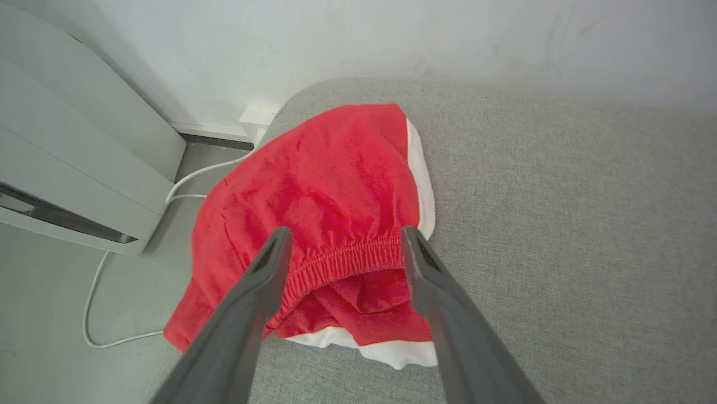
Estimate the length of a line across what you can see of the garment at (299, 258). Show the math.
Real size: about 17.6 cm
Edge pixels: (298, 125), (300, 343)
Apparent size = sqrt((300 - 298)^2 + (343 - 125)^2) = 218 px
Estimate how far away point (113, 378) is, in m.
0.58
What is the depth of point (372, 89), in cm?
30.7
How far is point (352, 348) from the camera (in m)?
0.18
